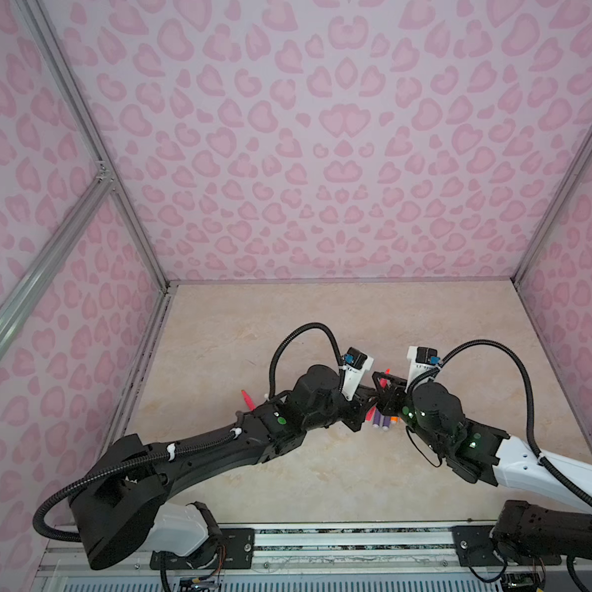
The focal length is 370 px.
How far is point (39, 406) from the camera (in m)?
0.750
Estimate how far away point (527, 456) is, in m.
0.535
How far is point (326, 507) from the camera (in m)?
0.805
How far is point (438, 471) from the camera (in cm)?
85.3
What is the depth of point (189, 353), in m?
1.058
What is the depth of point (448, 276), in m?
1.267
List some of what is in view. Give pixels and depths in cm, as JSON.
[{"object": "diagonal aluminium frame bar", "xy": [95, 195], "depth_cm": 87.1}, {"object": "aluminium base rail", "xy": [270, 549], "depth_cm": 76.0}]
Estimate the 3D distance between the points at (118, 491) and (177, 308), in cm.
78.9
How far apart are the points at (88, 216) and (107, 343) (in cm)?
33.3
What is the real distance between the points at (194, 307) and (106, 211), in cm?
36.3
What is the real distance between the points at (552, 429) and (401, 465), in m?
0.395
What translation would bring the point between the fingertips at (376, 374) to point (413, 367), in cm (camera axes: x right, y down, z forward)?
5.6, -2.9, -8.9
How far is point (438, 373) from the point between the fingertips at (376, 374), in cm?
14.8
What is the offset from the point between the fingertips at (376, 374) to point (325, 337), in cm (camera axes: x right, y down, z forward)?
-10.9, -8.9, -13.7
